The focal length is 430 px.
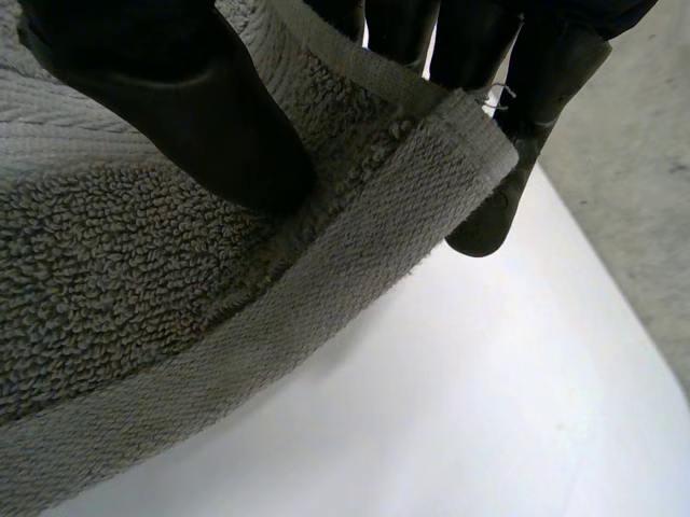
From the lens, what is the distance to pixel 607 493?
29.3 cm

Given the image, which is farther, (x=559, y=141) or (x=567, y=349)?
(x=559, y=141)

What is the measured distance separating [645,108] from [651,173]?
65 mm

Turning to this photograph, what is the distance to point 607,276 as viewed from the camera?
45.4 cm

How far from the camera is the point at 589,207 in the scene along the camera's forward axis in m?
0.47

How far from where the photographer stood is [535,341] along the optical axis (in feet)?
1.03

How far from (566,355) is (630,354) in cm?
12.8

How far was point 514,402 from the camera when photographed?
26.9cm

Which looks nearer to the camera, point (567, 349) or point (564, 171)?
point (567, 349)

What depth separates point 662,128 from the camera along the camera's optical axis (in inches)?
16.13

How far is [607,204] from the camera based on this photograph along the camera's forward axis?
456 millimetres

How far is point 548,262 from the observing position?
380 mm

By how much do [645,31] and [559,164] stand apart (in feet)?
0.46

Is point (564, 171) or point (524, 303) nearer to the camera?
point (524, 303)

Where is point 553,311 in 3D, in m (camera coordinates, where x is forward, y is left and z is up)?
(0.347, -0.175, -0.047)

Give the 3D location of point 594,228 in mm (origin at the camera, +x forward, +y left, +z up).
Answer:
(469, -282, 29)

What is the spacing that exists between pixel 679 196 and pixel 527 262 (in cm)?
19.6
